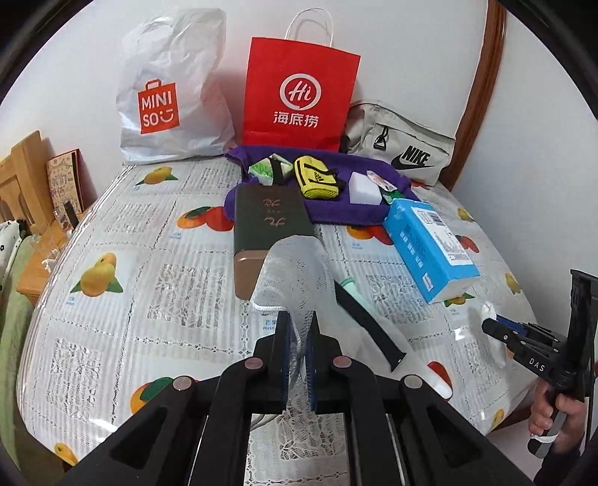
**Is the dark green box at <267, 221> at less than 50 cm from the camera?**
Yes.

**What's the depth to the purple towel at <359, 209> in cm? Tell me briefly.**
The depth is 32.3 cm.

**Could you estimate how far the grey waist bag at <404, 150> is from the camera in cm? Tell me briefly.**
Roughly 47.9 cm.

**Who's farther from the camera here, the table at <112, 262> or the spot at pixel <244, 157>? Tell me briefly.**
The spot at pixel <244, 157> is further away.

**The white plastic bag at <168, 94> is how far from the camera in cm? Tell me briefly.**
Depth: 27.3 cm.

**Q: distance between the grey waist bag at <404, 150> and the table at <112, 262> in cm? Tell me briefly.**
62.6 cm

**The red paper bag at <299, 97> is how far from the camera in cm? Tell me briefly.**
About 39.2 cm.

